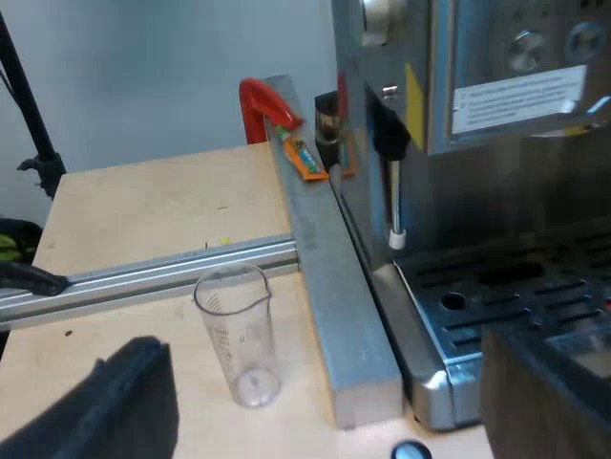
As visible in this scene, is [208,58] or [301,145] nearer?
[301,145]

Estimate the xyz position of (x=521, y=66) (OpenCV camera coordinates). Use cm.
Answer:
(10.3, -8.7, 28.7)

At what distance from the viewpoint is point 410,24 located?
29.6 centimetres

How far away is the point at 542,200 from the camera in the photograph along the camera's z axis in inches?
19.21

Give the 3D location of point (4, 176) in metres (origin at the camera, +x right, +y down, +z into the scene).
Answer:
(-0.676, -0.148, 1.277)

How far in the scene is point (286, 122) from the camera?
2.280 ft

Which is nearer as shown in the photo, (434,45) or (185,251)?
(434,45)

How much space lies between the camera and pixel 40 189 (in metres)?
1.310

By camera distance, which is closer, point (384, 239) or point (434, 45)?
point (434, 45)

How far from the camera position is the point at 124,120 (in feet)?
4.055

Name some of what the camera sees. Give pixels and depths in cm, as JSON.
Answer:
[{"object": "metal bar", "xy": [334, 287], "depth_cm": 48.3}, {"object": "table", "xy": [143, 210], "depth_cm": 68.6}, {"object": "espresso machine", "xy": [458, 191], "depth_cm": 46.5}]

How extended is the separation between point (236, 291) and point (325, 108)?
311 millimetres

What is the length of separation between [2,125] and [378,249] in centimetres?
103.4

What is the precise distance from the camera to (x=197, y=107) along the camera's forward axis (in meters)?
1.243

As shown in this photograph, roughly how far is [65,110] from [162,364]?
123.3cm

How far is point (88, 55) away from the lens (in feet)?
3.771

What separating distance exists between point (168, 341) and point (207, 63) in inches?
32.13

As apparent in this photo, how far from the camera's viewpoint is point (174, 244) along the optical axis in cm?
63.0
